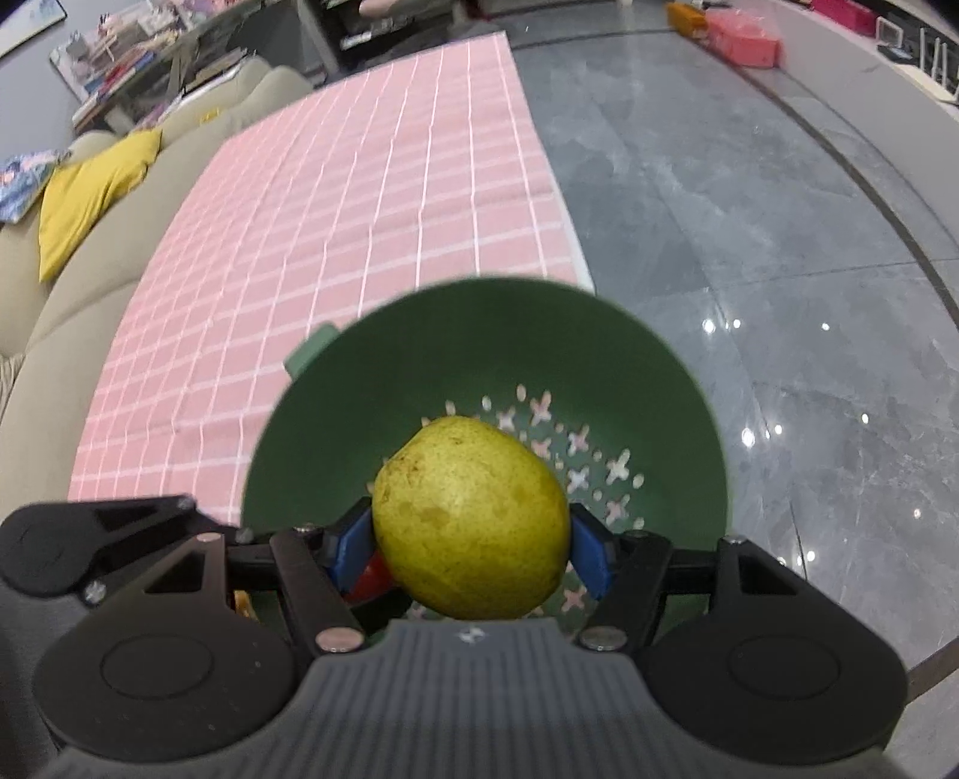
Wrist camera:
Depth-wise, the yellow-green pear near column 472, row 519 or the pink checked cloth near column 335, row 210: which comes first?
yellow-green pear
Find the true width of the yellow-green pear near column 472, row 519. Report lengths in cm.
5.8
